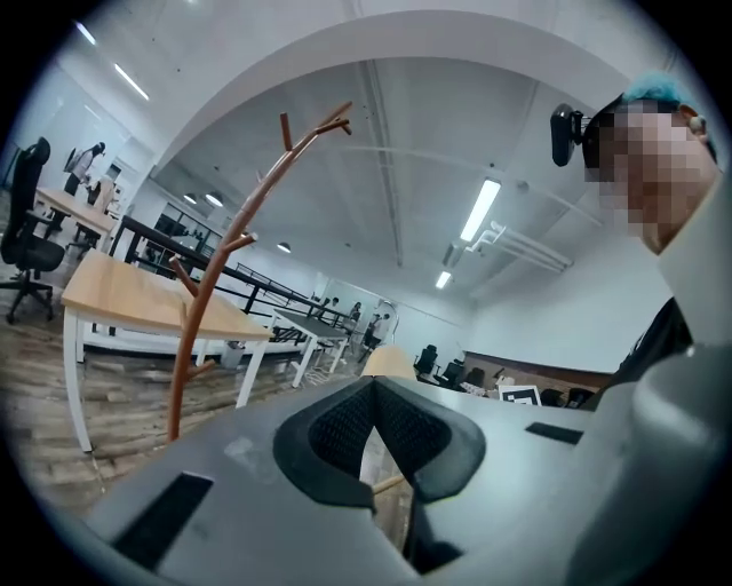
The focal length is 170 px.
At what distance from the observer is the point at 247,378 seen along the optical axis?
1.088 metres

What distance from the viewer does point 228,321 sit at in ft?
2.978

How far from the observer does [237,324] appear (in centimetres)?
95.3

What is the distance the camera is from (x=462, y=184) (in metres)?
2.163

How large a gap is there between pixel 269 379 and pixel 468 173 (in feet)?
12.356

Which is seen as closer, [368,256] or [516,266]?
[516,266]

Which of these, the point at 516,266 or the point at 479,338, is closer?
the point at 516,266

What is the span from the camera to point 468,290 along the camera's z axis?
16.205 feet

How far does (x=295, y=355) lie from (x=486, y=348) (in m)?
4.210

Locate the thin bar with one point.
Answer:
(389, 484)

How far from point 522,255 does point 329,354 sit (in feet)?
14.120

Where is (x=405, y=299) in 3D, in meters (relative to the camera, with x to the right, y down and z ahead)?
(1.209, 0.235, 5.680)

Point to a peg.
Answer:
(184, 279)

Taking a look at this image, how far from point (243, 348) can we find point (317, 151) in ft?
10.910

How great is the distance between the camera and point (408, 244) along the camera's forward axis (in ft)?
14.732

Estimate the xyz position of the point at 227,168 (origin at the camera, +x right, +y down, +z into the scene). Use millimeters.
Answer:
(-3847, -3349, 3284)

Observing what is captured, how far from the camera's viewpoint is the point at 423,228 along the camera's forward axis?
11.760ft

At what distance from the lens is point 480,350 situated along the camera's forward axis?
148.08 inches

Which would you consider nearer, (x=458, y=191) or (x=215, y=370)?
(x=215, y=370)
